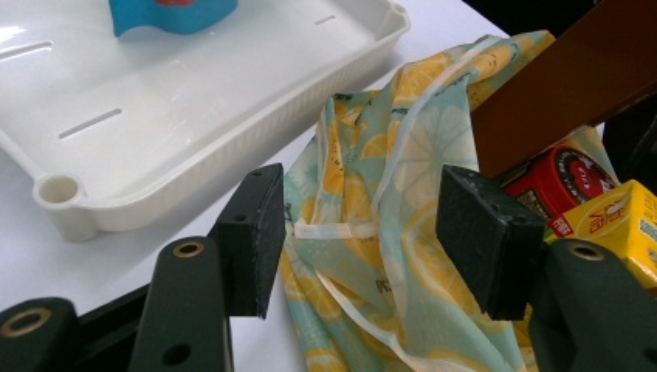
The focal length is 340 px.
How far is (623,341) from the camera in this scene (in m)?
0.049

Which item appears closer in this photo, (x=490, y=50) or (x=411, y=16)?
(x=490, y=50)

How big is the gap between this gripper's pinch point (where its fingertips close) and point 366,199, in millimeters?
61

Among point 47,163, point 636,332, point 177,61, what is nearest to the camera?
point 636,332

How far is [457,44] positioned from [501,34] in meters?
0.108

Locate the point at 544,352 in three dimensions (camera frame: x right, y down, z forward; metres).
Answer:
(0.044, 0.034, 0.068)

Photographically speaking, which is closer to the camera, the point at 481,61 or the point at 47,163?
the point at 481,61

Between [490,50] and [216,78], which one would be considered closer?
[490,50]

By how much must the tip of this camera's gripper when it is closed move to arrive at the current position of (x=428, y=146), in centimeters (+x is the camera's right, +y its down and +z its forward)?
(3.1, -2.4, 2.4)

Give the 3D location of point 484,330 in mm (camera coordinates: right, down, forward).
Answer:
(56, 52, 121)

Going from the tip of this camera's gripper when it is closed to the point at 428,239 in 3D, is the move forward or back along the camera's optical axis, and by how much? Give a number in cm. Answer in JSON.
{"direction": "forward", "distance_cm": 2.4}

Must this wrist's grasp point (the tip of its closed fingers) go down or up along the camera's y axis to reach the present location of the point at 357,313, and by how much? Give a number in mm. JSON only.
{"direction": "down", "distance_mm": 48}

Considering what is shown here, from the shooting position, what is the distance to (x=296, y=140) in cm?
24.2

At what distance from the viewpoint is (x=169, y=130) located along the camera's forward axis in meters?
0.207

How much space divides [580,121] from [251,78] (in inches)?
8.49

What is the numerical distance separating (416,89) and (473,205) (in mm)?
99

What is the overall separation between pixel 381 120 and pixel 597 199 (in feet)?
0.414

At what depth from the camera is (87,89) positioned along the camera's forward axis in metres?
0.202

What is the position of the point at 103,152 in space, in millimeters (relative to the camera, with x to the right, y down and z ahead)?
(-125, -19, 186)

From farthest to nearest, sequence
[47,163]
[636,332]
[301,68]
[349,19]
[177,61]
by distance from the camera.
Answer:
[349,19] > [301,68] > [177,61] > [47,163] > [636,332]

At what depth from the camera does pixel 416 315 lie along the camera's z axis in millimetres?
131

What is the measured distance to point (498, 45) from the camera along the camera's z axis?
170 mm

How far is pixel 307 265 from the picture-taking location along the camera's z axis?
0.171 m

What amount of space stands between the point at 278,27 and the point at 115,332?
0.952ft

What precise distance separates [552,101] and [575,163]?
55 mm

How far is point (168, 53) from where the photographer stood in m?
0.239

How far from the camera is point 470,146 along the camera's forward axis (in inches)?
5.09
